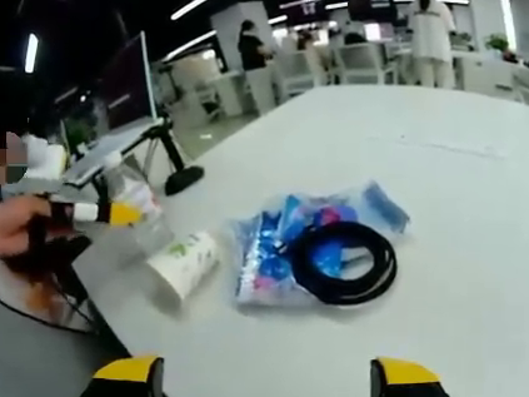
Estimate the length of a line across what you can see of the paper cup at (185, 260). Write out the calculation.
True span ≈ 5.6 cm
Opposite edges: (173, 242), (200, 281)
Span in the image = sqrt((200 - 173)^2 + (281 - 242)^2) = 47 px
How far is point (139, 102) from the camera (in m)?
0.552
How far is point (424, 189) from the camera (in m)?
0.334
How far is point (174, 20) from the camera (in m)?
3.516
